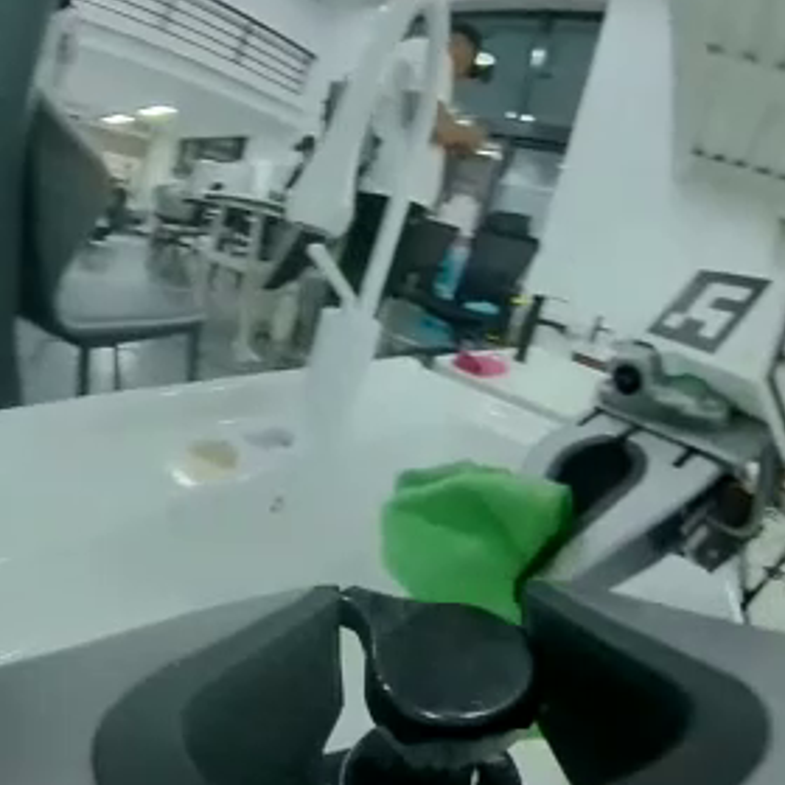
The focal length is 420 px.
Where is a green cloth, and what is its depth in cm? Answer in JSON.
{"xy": [466, 528], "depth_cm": 16.9}
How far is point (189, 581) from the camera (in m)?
0.199
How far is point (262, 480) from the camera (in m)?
0.304
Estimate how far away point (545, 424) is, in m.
0.588
